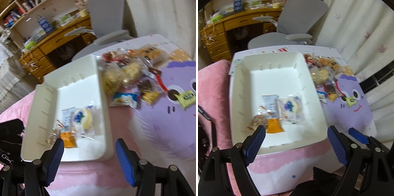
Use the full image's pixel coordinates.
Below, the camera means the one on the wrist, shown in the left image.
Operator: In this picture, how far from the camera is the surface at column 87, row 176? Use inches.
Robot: approx. 8.6 in
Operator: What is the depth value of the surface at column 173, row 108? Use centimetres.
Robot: approx. 23.8 cm
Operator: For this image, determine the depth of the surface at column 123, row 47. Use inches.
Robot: approx. 18.2 in
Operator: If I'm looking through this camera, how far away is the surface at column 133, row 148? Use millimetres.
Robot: approx. 224 mm
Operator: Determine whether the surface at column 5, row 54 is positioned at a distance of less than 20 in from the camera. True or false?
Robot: false
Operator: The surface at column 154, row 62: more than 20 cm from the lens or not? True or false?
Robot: true
